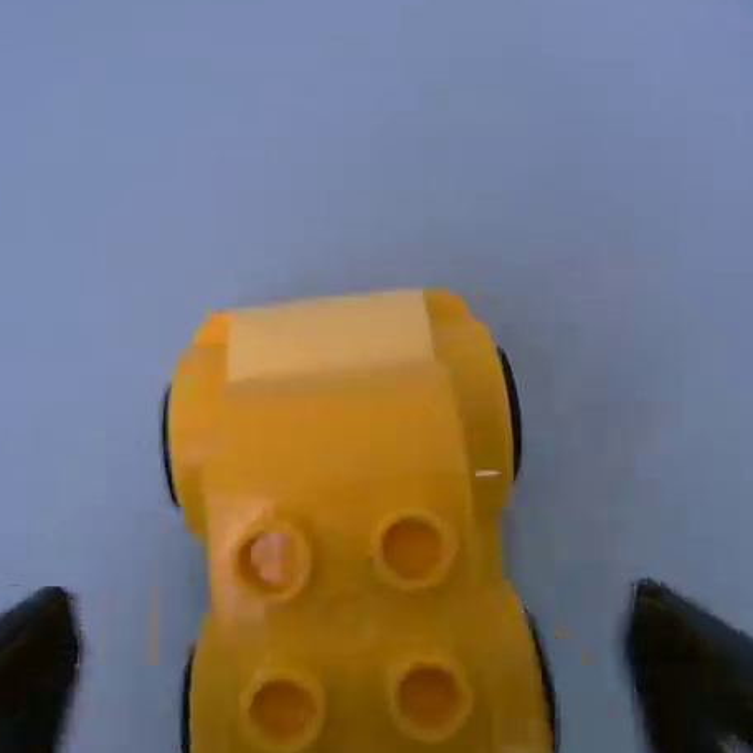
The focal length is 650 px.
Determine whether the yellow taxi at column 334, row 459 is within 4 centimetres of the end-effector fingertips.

Yes.

